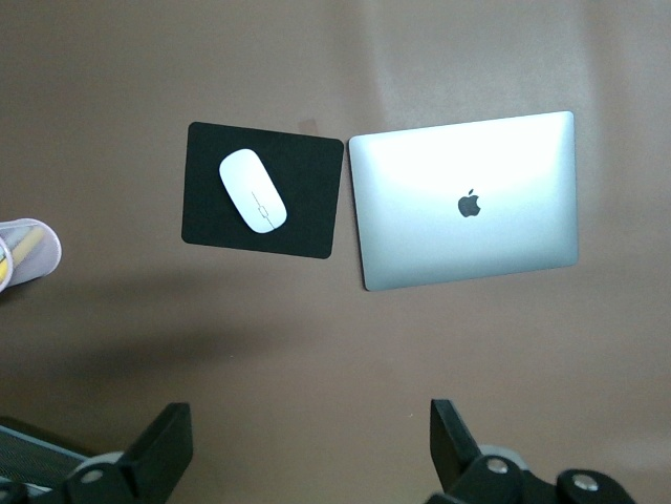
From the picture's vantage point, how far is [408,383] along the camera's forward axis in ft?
1.951

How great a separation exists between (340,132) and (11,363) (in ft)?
1.857

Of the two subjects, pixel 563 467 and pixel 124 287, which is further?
pixel 563 467

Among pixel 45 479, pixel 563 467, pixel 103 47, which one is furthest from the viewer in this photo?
pixel 563 467

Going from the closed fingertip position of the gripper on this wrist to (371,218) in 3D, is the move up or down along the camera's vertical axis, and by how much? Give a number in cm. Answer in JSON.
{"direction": "up", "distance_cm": 11.3}

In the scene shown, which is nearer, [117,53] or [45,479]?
[117,53]

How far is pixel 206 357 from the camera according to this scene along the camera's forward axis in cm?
58.0

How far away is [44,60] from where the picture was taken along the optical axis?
51.2 cm

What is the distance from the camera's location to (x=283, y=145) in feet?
1.760

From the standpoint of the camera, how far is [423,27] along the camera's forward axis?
51.9 cm

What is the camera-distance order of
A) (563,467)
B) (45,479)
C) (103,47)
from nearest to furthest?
(103,47)
(45,479)
(563,467)

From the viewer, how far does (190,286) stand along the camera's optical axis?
56.3cm

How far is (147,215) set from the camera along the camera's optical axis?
1.792ft

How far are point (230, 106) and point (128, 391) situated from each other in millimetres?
427

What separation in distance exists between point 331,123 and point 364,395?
0.386m

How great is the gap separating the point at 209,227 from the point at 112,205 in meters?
0.132

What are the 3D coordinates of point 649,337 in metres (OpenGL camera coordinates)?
(0.458, -0.119, -0.593)

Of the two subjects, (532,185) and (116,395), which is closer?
(532,185)

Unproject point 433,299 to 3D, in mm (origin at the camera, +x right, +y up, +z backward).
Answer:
(134, -61, -576)

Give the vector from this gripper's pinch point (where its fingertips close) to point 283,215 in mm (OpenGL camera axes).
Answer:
(-63, 116, -375)

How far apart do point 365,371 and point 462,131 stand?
35.8 cm

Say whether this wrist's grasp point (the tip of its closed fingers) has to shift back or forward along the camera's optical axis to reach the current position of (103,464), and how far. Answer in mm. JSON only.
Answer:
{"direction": "back", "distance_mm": 56}

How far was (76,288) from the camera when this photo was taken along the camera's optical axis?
0.559 meters

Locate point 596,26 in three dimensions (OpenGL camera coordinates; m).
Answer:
(0.335, 0.299, -0.524)

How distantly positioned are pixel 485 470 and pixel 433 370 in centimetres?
51.3

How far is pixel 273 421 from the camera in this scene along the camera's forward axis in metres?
0.598

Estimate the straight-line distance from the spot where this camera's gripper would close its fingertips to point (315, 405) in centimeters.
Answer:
46.0
